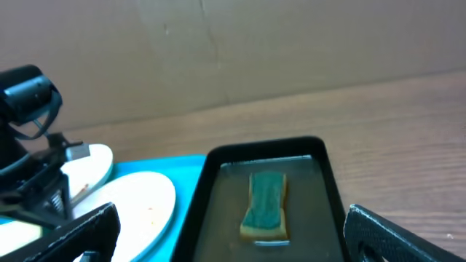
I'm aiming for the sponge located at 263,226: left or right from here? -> Right
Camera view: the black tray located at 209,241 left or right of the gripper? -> Left
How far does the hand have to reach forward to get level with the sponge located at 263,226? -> Roughly 13 cm
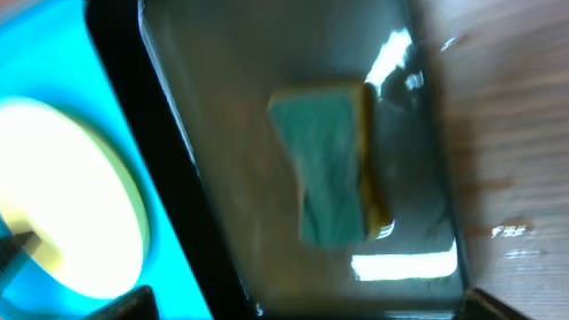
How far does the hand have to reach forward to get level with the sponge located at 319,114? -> Roughly 13 cm
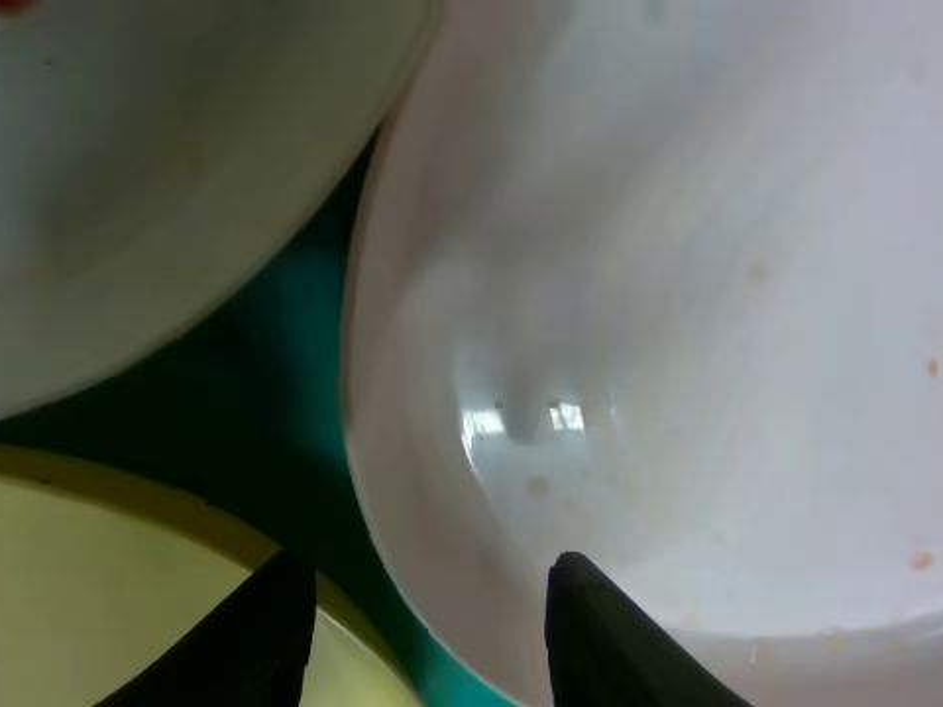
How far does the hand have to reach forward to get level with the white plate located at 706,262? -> Roughly 2 cm
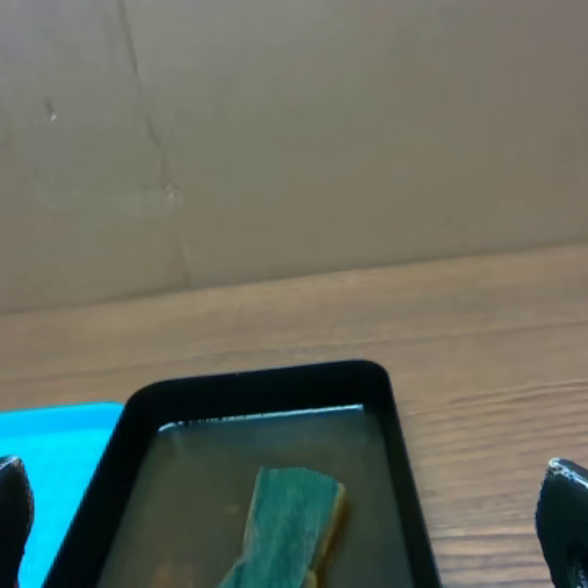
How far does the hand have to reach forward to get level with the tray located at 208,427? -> Roughly 25 cm
